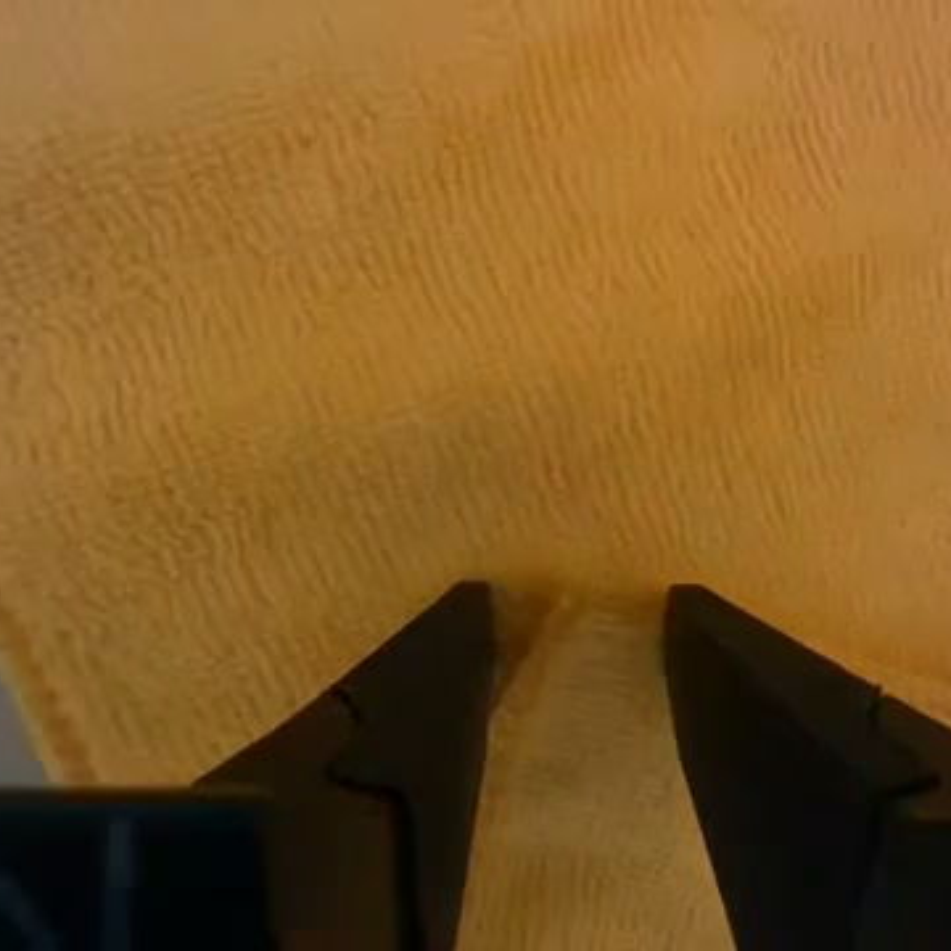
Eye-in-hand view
need to line up on the cloth at 804,302, how much each way
1) left by 2.6 cm; up by 4.0 cm 2) right by 2.6 cm; down by 4.0 cm 3) right by 2.6 cm; up by 4.0 cm 4) left by 2.6 cm; down by 4.0 cm
3
How much does the wrist need to advance for the fingertips to be even with the cloth at 804,302? In cm, please.
1.1 cm
